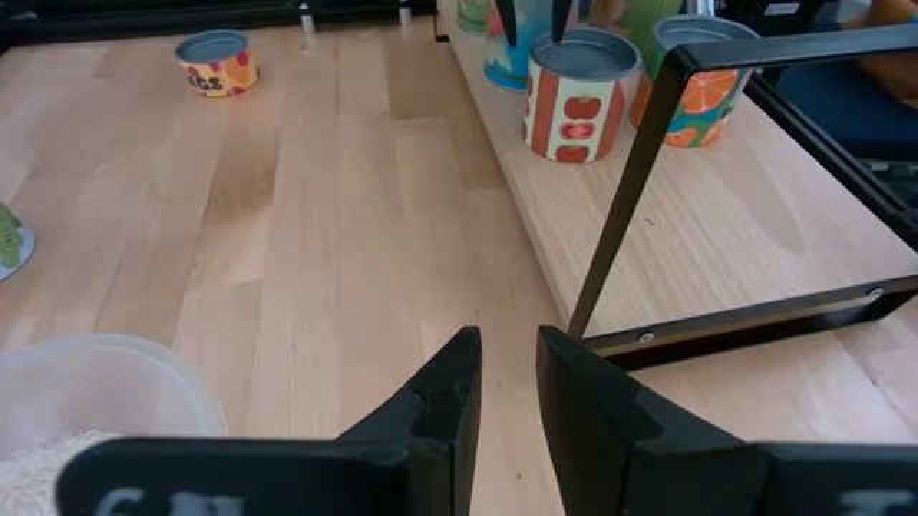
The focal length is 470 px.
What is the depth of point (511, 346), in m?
0.264
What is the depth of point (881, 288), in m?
0.237
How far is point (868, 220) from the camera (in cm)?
26.1
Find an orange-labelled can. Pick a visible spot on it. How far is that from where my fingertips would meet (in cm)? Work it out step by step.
Where the fingertips would meet: pixel (506, 343), depth ≈ 11.0 cm
Orange-labelled can: pixel (215, 55), depth ≈ 40.8 cm
Forward = object depth - fingertip depth = 40.8 - 11.0 = 29.8 cm
Right of the fingertips ≈ -22.9 cm
Down from the fingertips ≈ -20.3 cm
Straight-line distance = sqrt(forward^2 + right^2 + down^2) = sqrt(29.8^2 + (-22.9)^2 + (-20.3)^2) = 42.7 cm
